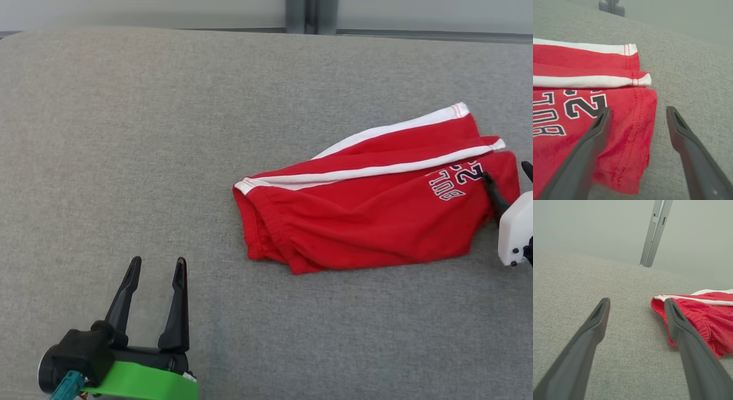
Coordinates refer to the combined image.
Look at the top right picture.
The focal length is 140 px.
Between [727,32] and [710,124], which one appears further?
[727,32]

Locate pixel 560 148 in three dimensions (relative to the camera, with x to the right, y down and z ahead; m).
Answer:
(-0.051, 0.034, 0.096)

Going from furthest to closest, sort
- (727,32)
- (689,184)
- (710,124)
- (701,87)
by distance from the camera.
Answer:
(727,32)
(701,87)
(710,124)
(689,184)

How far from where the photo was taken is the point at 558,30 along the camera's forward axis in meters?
0.195

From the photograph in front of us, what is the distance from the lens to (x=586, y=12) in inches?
9.40

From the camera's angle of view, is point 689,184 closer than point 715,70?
Yes

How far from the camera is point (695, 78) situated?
180 mm

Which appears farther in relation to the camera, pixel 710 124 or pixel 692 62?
pixel 692 62

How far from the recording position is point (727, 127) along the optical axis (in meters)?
0.148

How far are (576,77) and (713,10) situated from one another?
550 millimetres

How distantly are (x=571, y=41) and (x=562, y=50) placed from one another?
0.120 feet

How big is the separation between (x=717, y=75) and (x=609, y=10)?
1.726 ft

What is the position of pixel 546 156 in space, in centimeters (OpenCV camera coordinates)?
(-5.9, 3.9, 9.3)

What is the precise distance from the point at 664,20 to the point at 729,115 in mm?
497

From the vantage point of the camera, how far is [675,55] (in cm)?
20.2

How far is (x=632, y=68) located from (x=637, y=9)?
47.7 centimetres

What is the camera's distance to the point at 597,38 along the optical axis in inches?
7.72

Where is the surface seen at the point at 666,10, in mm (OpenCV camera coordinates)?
(125, -330, 499)

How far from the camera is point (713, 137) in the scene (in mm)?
140

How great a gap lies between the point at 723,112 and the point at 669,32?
164 mm

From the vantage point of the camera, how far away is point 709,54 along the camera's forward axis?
220mm

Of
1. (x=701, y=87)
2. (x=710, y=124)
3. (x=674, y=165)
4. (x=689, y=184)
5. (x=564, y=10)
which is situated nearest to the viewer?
(x=689, y=184)

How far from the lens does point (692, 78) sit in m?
0.179
